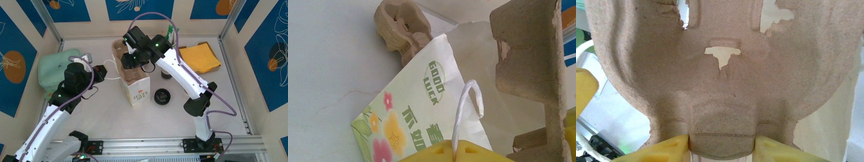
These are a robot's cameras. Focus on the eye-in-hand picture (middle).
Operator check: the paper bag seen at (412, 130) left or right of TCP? left
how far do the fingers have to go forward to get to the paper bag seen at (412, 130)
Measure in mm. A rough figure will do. 95mm
